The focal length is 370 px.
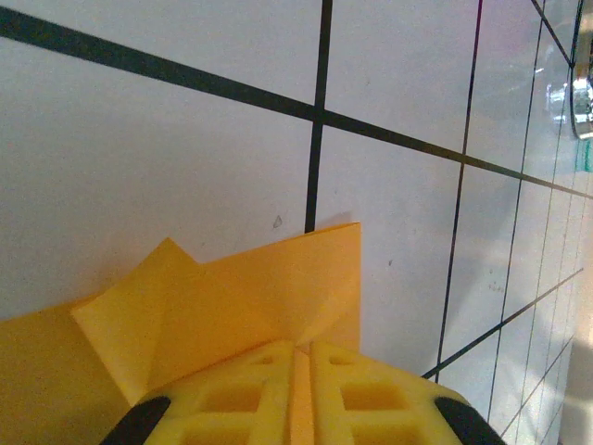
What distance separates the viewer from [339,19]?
9.7 cm

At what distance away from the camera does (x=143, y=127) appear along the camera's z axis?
2.55 inches

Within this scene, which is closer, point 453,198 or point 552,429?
point 453,198

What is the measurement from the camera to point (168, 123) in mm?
68

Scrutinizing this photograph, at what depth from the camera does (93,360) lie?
0.061m

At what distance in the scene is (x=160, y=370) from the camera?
69mm

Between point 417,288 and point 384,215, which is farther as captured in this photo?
point 417,288

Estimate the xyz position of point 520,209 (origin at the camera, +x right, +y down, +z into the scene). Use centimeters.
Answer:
(15.2, -1.1, 24.5)

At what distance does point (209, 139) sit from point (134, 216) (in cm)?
2.1

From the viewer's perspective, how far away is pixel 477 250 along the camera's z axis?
0.194 meters

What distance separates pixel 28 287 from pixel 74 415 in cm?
2.3

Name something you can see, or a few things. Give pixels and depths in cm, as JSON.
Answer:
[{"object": "paper", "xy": [232, 297], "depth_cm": 8.0}]

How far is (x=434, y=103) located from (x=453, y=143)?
0.025 metres

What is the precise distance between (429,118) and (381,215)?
4.6cm

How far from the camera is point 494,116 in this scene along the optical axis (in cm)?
18.9

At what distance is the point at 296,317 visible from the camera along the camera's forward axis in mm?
94

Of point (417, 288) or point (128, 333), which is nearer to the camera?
point (128, 333)

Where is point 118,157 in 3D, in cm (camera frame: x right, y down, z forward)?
(-3.0, -1.2, 6.2)
